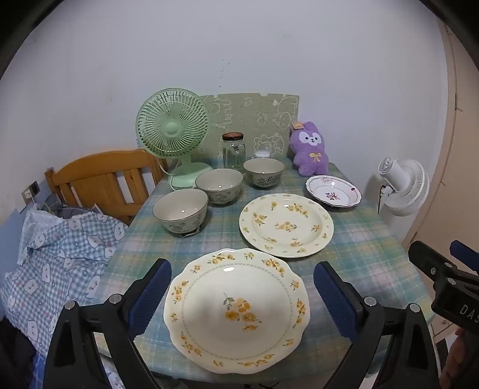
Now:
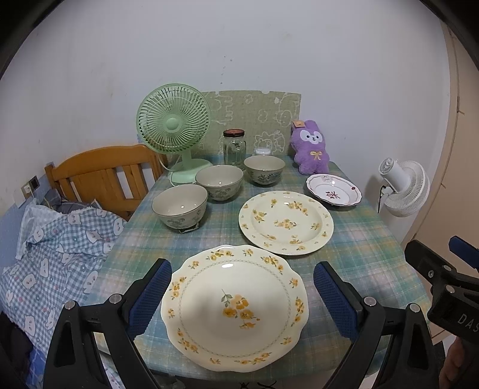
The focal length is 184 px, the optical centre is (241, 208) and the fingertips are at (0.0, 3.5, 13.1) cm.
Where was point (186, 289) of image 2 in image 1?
[188, 293]
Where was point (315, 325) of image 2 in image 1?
[317, 326]
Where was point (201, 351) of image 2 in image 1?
[204, 354]
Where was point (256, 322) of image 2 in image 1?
[258, 324]
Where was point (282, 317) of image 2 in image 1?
[284, 319]
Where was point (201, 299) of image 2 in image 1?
[203, 302]
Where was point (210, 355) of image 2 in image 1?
[214, 358]
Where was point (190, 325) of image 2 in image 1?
[193, 328]
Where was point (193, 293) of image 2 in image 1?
[196, 297]
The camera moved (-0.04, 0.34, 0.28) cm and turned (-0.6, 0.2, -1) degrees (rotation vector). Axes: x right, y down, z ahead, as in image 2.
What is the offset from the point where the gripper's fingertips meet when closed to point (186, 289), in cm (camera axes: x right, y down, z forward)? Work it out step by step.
Match in image 1: (188, 293)
Lens distortion: too large to triangulate
Depth ~ 26.6 cm
Right of the camera ~ -8.8 cm
Down from the camera ~ 12.9 cm
Offset = (right, down, depth) - fingertips = (-8.8, 12.9, 26.6) - (0.0, 3.5, 13.1) = (-8.8, 9.4, 13.5) cm
Between the fingers? no
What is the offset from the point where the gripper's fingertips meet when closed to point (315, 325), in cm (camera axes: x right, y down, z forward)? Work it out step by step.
Match in image 1: (317, 326)
Lens distortion: too large to triangulate
Depth ~ 22.2 cm
Right of the camera ~ 11.2 cm
Down from the camera ~ 17.7 cm
Offset = (right, down, depth) - fingertips = (11.2, 17.7, 22.2) - (0.0, 3.5, 13.1) = (11.2, 14.2, 9.1) cm
Between the fingers? no
